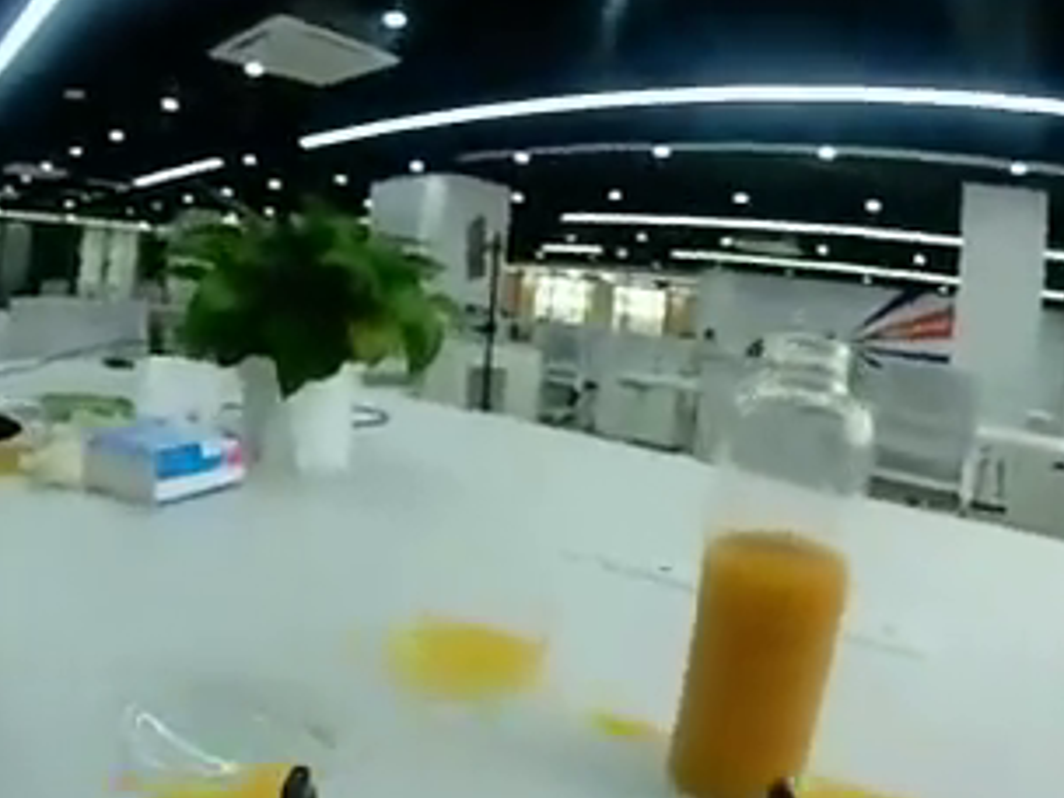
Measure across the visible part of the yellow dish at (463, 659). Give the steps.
True span ≈ 8.9 cm
Edges: (390, 650), (539, 671)
Apparent span = √((539 − 390)² + (671 − 650)²) = 150 px
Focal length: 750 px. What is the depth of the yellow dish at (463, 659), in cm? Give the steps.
Depth = focal length × true span ÷ apparent span = 750 × 8.9 ÷ 150 = 44.5 cm
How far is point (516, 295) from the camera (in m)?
5.585
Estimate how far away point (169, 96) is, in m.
4.771
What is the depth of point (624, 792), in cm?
30.1
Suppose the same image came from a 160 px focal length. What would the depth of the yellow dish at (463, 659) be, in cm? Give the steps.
Depth = focal length × true span ÷ apparent span = 160 × 8.9 ÷ 150 = 9.5 cm
